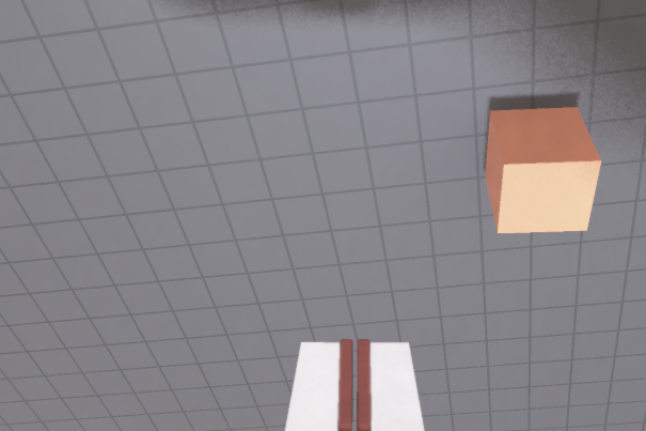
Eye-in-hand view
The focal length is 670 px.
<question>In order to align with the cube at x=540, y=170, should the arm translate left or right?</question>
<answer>right</answer>
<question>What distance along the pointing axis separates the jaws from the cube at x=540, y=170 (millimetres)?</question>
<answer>76</answer>
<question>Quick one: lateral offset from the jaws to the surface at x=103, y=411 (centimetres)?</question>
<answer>left: 11.4</answer>
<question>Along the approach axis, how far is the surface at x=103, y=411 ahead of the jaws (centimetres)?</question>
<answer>10.7</answer>
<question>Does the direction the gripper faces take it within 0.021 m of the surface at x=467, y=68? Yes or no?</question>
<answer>no</answer>
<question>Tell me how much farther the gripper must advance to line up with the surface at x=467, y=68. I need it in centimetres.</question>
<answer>10.1</answer>
